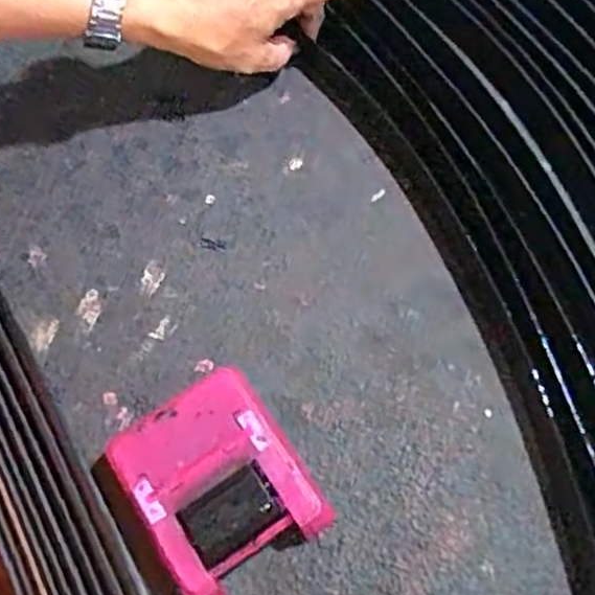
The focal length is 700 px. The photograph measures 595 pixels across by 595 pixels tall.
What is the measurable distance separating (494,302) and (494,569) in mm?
167

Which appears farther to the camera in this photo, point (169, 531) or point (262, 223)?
point (262, 223)

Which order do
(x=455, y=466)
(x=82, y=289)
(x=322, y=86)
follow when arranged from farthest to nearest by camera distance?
(x=322, y=86), (x=82, y=289), (x=455, y=466)

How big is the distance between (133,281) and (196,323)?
56 mm

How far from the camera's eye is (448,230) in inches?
19.97

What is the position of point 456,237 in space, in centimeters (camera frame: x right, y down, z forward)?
(11.3, -4.3, 50.4)

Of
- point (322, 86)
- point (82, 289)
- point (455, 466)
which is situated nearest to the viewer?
point (455, 466)

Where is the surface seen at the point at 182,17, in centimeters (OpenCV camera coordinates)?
(-7.7, -18.8, 46.1)

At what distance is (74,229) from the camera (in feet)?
1.677

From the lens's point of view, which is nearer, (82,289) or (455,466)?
(455,466)

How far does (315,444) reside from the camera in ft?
1.493

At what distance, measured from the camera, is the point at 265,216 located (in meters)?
0.520

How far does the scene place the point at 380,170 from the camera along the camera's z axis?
0.531 meters

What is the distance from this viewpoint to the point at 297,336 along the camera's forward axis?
0.483 m

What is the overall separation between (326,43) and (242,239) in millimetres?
170

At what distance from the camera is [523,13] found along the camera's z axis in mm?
540

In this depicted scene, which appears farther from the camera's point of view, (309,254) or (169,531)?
(309,254)

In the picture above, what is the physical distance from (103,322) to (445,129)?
11.23 inches

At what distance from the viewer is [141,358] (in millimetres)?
480

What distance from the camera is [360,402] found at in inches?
18.35

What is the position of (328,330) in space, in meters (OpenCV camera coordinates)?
(0.021, 0.023, 0.484)

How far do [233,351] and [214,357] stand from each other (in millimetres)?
13

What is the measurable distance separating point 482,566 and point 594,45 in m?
0.373
